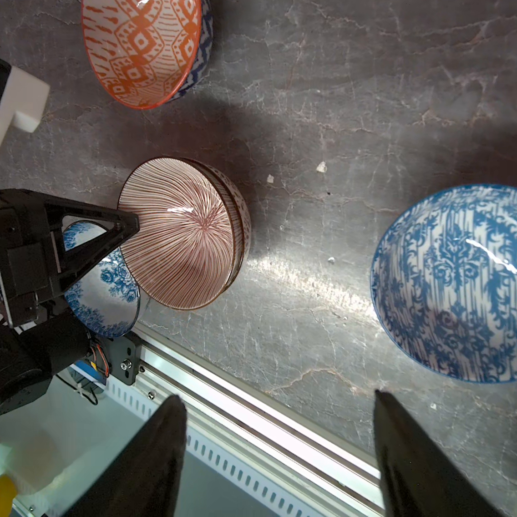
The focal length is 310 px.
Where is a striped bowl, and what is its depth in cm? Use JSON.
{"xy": [185, 256], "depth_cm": 28.3}
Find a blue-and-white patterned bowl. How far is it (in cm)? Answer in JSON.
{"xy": [488, 279], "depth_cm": 22.0}
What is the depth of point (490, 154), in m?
0.213
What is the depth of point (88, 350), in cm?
40.3
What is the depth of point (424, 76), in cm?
21.8
